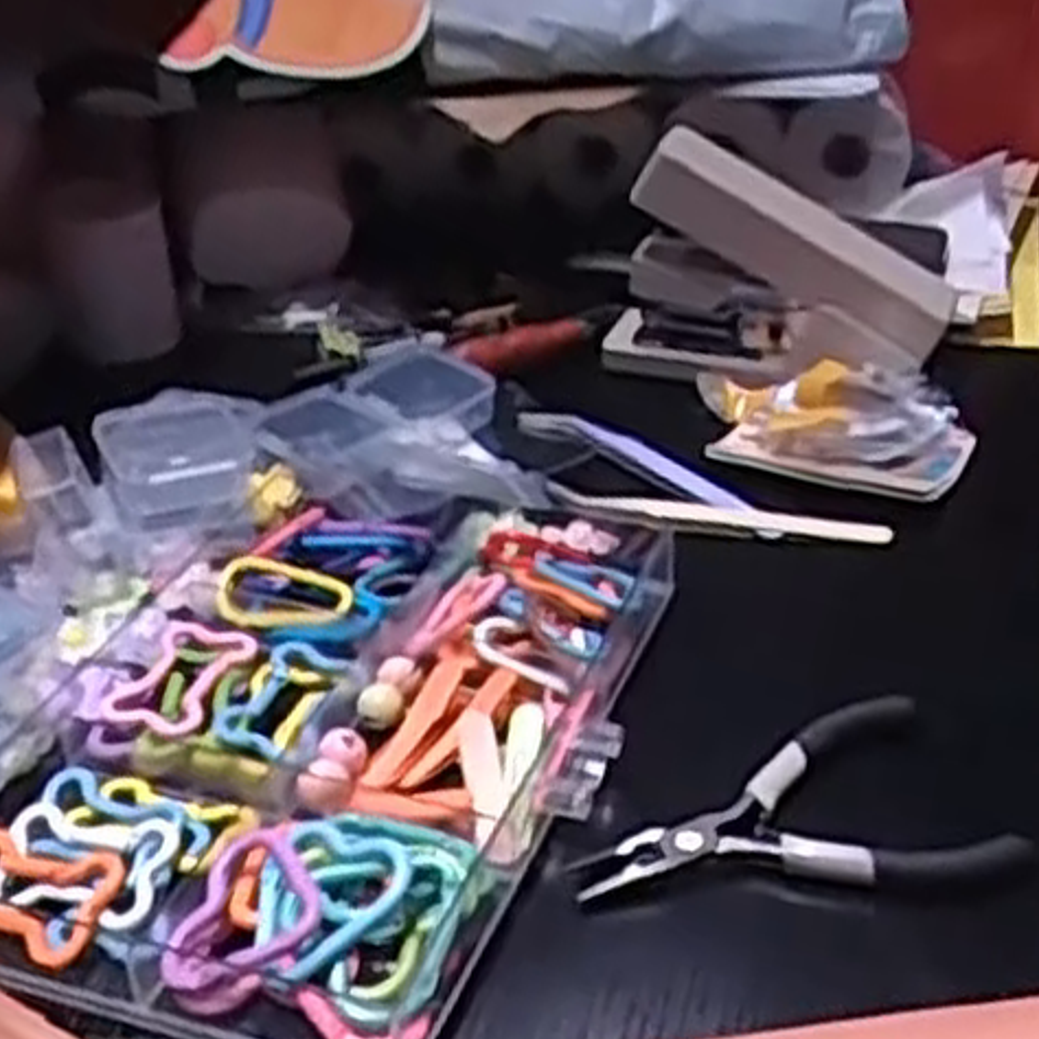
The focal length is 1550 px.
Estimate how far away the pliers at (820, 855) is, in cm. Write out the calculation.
Edges: (569, 870), (1033, 846)
Real size across the line of sight ≈ 12.5 cm
Size in the image = sqrt((1033 - 569)^2 + (870 - 846)^2) = 465 px
Depth = focal length * real size / size in the image = 1550 * 12.5 / 465 = 41.7 cm
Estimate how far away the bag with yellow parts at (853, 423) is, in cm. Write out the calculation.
Edges: (699, 390), (976, 446)
Real size across the line of sight ≈ 10.3 cm
Size in the image = sqrt((976 - 699)^2 + (446 - 390)^2) = 283 px
Depth = focal length * real size / size in the image = 1550 * 10.3 / 283 = 56.4 cm
